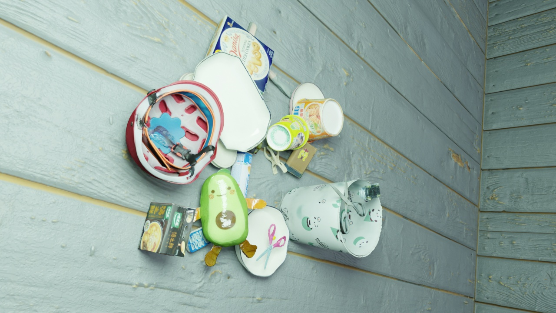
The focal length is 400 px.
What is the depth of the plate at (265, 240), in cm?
117.9
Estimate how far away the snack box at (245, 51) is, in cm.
112.0
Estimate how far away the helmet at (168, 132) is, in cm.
93.0
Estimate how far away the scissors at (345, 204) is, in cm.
109.5
